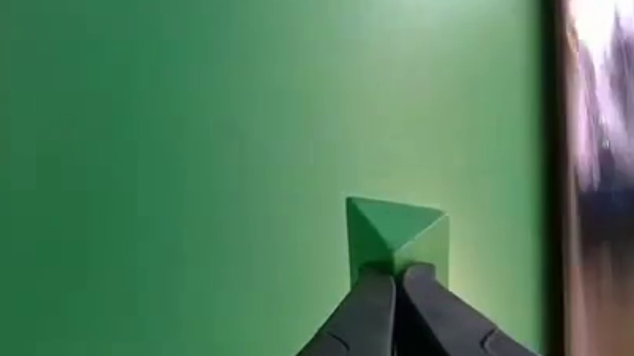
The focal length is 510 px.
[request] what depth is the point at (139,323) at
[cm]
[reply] 18.9
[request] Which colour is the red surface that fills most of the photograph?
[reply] Green
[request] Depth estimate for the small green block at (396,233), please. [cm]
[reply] 10.4
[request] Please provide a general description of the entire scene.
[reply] Two dark gripper fingers extend from the bottom of the view and meet at a small, angular green block. A smooth green surface fills most of the background, with a dark edge and a blurred area along the right side.
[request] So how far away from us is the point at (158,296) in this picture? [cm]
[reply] 19.4
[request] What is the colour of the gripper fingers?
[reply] The gripper fingers are dark grey to black.
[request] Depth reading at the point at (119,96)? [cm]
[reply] 19.3
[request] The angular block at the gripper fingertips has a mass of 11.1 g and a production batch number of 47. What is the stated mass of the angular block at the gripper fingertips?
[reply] 11.1 g
